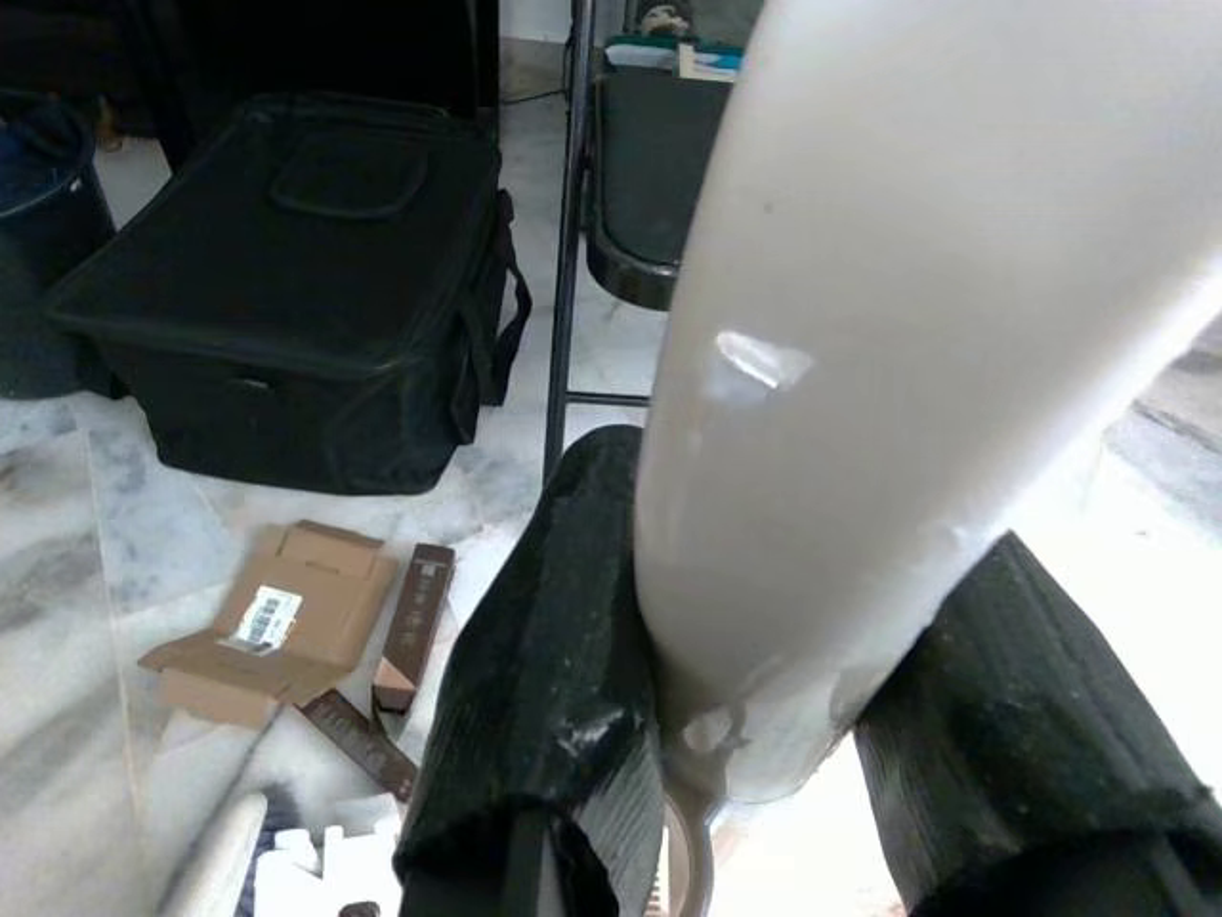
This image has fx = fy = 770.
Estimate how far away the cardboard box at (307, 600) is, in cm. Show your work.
Real span ≈ 24.5 cm
Endpoints: (198, 714), (368, 538)
Apparent span = √((368 - 198)² + (714 - 538)²) = 245 px
Depth = focal length · real span / apparent span = 770 · 24.5 / 245 = 77.0 cm
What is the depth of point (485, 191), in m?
0.911
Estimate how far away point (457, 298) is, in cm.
82.3
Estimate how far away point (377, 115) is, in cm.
97.7
